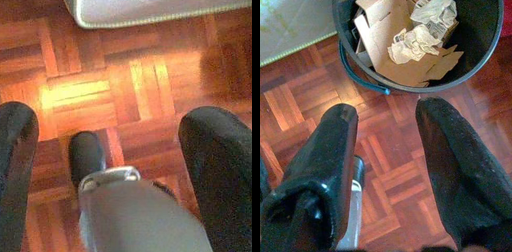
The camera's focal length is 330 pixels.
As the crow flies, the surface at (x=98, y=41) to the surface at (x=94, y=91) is 10.3cm.
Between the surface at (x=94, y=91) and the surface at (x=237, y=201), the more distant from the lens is the surface at (x=94, y=91).
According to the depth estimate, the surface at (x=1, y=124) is 8.1cm from the camera.
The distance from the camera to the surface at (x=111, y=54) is 66.0cm.
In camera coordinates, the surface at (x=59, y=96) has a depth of 64.5cm.
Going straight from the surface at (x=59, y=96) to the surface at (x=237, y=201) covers 59.8cm.
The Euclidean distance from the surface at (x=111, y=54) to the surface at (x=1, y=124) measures 59.8cm.
